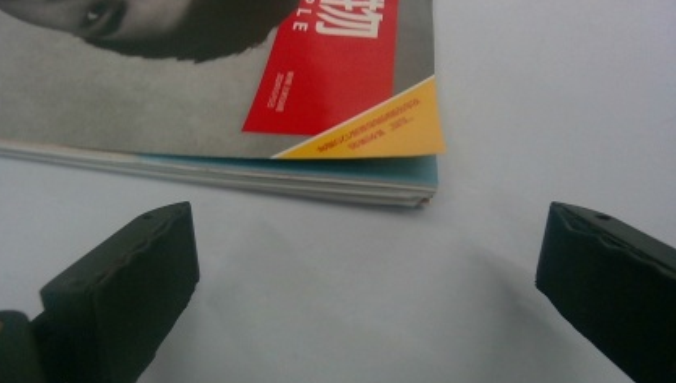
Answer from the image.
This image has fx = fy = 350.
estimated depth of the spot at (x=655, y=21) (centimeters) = 16.8
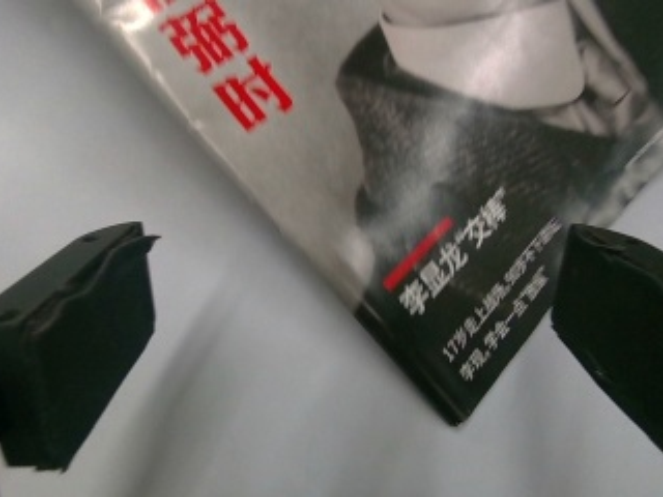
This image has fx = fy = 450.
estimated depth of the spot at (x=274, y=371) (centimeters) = 11.6
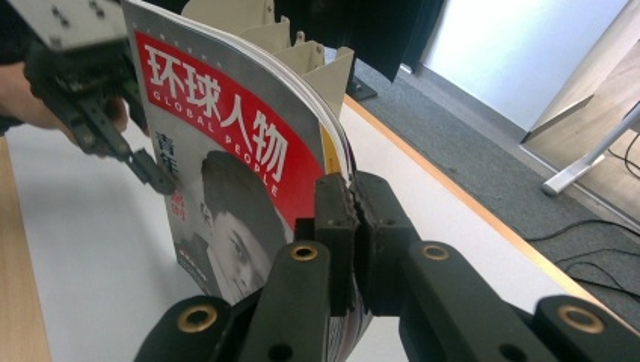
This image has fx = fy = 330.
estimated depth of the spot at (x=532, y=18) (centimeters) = 143.0
